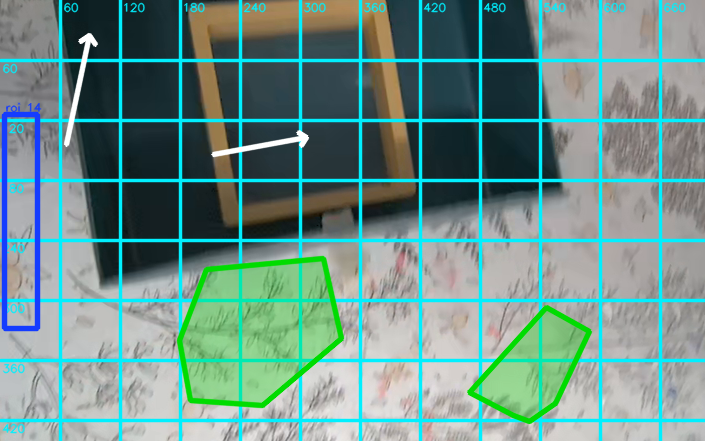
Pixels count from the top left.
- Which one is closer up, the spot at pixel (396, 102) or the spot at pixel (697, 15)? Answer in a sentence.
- Comparing the spot at pixel (396, 102) with the spot at pixel (697, 15), the nearer to the camera is the spot at pixel (396, 102).
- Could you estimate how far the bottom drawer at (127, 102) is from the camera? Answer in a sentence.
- The estimated depth of the bottom drawer at (127, 102) from the camera is 10.1 in.
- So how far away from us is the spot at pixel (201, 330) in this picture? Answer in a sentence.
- In camera coordinates, the spot at pixel (201, 330) has a depth of 10.0 in.
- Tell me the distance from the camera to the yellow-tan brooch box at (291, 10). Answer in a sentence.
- The yellow-tan brooch box at (291, 10) has a depth from the camera of 10.6 in.
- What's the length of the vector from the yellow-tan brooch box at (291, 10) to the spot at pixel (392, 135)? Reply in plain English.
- Straight-line distance, the yellow-tan brooch box at (291, 10) to the spot at pixel (392, 135): 2.8 in.
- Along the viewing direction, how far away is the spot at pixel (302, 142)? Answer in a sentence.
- The depth of the spot at pixel (302, 142) is 10.7 in.
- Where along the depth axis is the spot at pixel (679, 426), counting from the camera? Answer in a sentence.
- The distance between the lens and the spot at pixel (679, 426) is 12.0 in.
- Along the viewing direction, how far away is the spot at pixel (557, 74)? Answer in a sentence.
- The camera is separated from the spot at pixel (557, 74) by 12.2 in.
